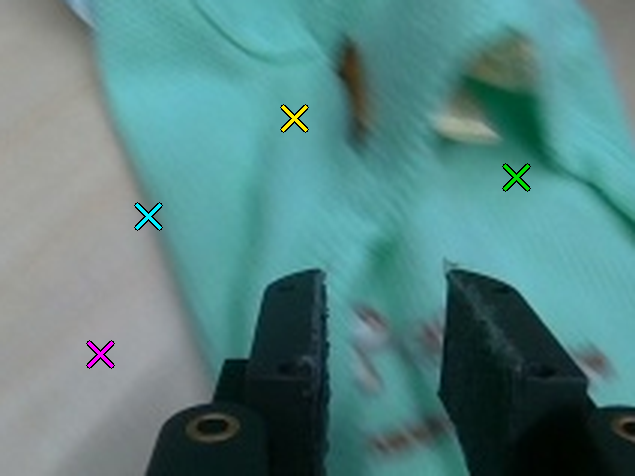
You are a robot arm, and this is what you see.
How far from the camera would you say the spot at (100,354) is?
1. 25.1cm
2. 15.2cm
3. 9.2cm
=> 2
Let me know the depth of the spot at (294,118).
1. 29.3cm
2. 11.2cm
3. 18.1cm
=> 3
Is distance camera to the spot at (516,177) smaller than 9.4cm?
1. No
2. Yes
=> 1
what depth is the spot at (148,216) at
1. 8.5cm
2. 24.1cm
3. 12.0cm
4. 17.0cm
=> 4
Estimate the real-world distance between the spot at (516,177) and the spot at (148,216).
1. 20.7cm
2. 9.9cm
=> 2
